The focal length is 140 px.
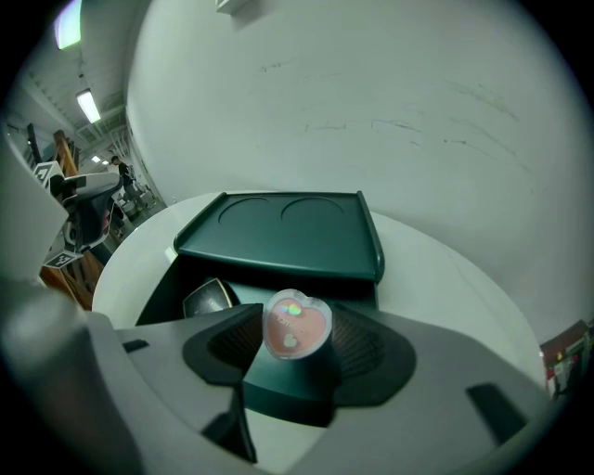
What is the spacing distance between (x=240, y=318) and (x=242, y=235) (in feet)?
0.36

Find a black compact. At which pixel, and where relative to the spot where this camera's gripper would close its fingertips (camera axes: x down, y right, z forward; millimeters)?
[210, 296], offset (22, -100, 43)

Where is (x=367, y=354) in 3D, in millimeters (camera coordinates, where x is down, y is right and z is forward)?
(62, 36, 55)

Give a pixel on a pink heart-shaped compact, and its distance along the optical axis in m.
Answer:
(298,326), 0.091 m

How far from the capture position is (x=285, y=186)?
0.38m

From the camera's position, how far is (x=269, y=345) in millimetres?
88

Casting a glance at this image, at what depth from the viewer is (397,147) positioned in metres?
0.19

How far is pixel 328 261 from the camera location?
0.12 metres

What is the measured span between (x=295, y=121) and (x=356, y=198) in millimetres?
218

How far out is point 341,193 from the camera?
0.20 m

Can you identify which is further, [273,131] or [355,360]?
[273,131]

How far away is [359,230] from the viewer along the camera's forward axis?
0.15 m

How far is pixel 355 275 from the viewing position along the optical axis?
0.11 meters

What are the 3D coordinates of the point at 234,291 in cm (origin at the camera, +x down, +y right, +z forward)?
(7.5, -8.4, 17.3)

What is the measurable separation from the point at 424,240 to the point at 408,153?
16.2 cm

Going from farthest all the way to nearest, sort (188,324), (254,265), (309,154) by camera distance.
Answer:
(309,154) → (254,265) → (188,324)

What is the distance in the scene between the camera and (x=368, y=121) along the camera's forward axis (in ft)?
0.62

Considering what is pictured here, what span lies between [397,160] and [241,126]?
396mm

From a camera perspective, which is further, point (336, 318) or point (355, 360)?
point (336, 318)

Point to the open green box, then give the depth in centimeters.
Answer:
(278, 237), 15.5 centimeters
